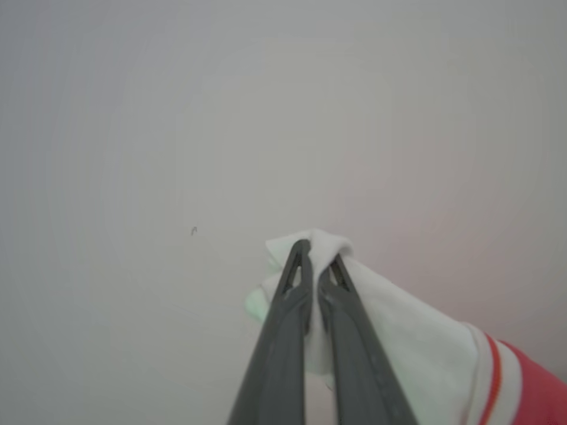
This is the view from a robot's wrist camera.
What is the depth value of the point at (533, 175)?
24.1 cm.
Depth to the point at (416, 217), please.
Looks like 24.8 cm.
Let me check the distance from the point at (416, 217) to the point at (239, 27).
Looks like 24.6 cm.
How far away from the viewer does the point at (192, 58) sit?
That's 27.9 cm.
